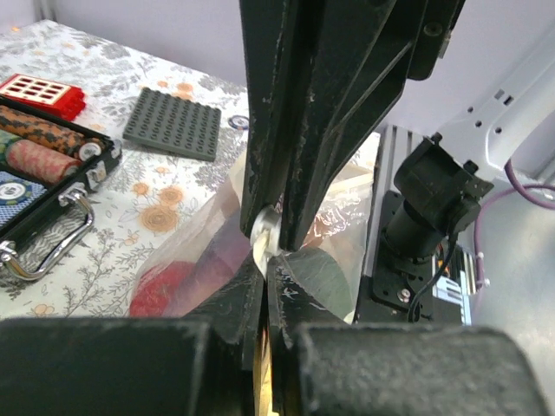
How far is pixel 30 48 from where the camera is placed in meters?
0.65

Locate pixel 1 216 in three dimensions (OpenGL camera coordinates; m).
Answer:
(-0.273, -0.008, -0.360)

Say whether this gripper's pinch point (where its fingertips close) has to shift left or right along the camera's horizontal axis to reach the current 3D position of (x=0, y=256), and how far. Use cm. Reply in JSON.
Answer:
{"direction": "left", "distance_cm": 24.3}

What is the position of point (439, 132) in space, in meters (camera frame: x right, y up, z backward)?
(0.165, 0.077, -0.382)

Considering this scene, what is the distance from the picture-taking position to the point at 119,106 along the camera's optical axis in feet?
1.91

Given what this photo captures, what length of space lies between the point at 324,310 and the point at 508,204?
2.093ft

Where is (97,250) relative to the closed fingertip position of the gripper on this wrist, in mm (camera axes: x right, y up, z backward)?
(-185, -25, -240)

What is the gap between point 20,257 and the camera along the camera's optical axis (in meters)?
0.36

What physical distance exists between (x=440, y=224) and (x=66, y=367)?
0.40 m

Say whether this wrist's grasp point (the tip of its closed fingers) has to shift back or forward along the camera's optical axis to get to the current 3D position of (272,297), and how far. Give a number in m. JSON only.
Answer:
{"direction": "back", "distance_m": 0.055}

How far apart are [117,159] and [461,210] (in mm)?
401

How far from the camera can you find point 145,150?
519 millimetres

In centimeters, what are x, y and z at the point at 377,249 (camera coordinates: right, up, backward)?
(12.4, -5.1, -46.4)

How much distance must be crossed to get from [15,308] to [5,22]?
0.63 meters

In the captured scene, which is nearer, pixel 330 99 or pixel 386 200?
pixel 330 99

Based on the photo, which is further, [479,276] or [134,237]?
[479,276]

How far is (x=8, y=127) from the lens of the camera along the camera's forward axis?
0.45 meters

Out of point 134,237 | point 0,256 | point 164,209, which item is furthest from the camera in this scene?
point 164,209

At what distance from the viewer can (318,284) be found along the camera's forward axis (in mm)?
195

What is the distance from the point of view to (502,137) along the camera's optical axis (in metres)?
0.35

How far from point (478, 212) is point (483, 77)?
359 millimetres

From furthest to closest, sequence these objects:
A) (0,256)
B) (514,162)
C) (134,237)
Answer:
(514,162) > (134,237) > (0,256)

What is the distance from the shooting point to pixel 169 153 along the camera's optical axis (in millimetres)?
524

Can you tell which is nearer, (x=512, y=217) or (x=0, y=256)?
(x=0, y=256)

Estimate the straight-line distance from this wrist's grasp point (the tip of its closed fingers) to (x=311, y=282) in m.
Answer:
0.05

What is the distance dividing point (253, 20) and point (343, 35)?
24mm

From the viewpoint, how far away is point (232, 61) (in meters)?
0.73
